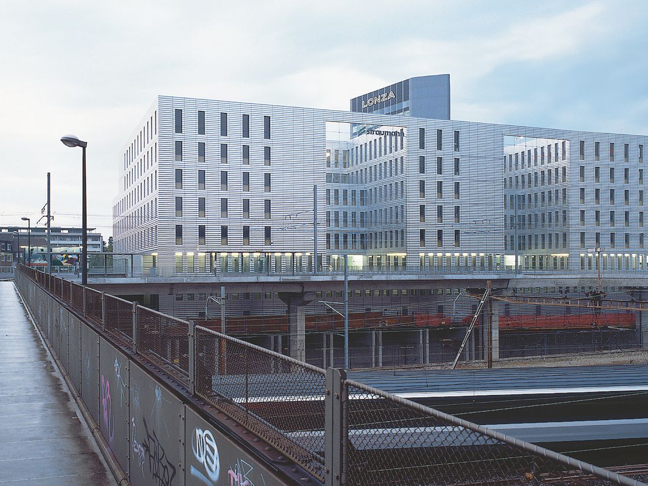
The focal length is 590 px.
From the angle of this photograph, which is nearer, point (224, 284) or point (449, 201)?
point (224, 284)

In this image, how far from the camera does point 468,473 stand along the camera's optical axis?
11.0 ft

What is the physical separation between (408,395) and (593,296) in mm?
30157

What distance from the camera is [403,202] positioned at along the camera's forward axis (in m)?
71.3

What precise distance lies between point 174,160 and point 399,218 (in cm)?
2798

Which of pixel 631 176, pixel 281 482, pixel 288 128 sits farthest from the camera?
pixel 631 176

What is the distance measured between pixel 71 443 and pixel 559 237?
79.7m

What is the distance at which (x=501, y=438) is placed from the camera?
2673 millimetres

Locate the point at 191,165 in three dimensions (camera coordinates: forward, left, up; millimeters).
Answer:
(61866, 13979, 8156)

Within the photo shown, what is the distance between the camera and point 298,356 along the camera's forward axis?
5486 cm

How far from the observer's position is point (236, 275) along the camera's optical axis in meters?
56.6

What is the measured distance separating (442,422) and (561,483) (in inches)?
45.4

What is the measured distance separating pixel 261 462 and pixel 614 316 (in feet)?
248

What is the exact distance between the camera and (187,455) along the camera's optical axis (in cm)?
560

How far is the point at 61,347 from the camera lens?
1516 cm

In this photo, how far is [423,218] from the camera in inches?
2805

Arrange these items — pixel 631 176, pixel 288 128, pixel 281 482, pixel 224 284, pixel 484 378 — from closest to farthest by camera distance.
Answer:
pixel 281 482 → pixel 484 378 → pixel 224 284 → pixel 288 128 → pixel 631 176

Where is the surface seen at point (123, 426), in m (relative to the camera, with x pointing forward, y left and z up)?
(8.00, 2.75, -2.52)

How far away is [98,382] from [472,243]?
6714cm

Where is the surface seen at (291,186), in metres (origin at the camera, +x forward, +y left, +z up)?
(66.02, 3.67, 6.28)

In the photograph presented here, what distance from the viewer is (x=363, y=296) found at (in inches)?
2727

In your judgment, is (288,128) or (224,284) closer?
(224,284)

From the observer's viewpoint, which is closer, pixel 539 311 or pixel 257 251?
pixel 257 251
